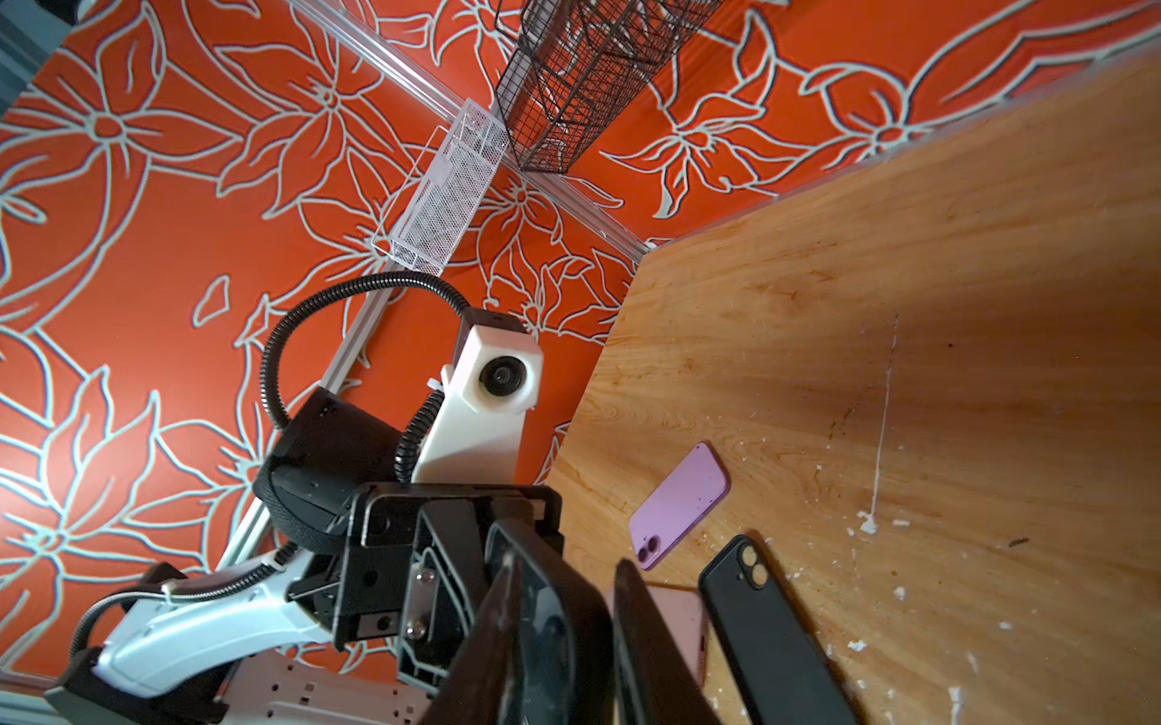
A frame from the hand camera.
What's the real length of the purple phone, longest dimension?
14.3 centimetres
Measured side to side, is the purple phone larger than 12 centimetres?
no
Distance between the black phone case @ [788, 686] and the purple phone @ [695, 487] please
18.1 centimetres
